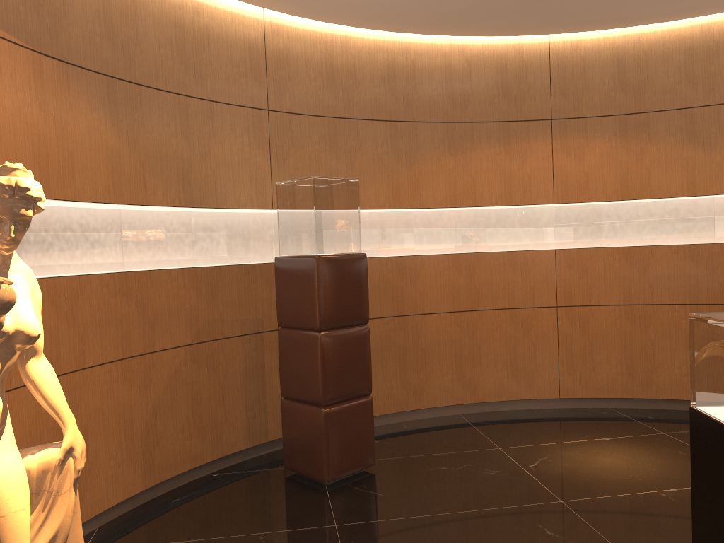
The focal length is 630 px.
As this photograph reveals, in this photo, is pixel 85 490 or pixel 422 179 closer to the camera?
pixel 85 490

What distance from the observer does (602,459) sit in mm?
4336

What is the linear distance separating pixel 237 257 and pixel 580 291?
10.0 feet

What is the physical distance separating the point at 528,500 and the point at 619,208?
2919 mm

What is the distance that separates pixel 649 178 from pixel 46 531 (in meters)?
5.14

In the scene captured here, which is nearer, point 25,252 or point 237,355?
point 25,252

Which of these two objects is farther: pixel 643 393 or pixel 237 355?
pixel 643 393

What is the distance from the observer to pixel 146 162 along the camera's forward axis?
154 inches

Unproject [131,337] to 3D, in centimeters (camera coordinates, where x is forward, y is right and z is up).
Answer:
(378, -139, -40)

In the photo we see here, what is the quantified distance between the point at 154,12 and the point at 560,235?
372 cm

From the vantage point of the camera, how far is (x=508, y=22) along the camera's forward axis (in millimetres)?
5084

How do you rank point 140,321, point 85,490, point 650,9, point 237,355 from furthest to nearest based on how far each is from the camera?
point 650,9, point 237,355, point 140,321, point 85,490

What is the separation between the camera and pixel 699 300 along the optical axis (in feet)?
17.5

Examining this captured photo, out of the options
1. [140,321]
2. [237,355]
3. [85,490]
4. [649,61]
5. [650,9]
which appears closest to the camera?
[85,490]

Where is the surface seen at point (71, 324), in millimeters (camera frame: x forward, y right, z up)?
(3360, -1559, -286)

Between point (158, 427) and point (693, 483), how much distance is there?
9.81ft

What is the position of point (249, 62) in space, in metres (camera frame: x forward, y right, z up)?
(4.61, -0.82, 1.54)

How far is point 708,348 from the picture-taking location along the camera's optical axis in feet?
7.69

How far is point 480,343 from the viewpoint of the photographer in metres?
5.60

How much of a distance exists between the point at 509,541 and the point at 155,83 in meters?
3.39

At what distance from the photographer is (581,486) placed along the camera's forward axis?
3.89 m

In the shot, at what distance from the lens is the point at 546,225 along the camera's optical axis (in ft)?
18.4

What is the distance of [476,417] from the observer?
18.1 ft
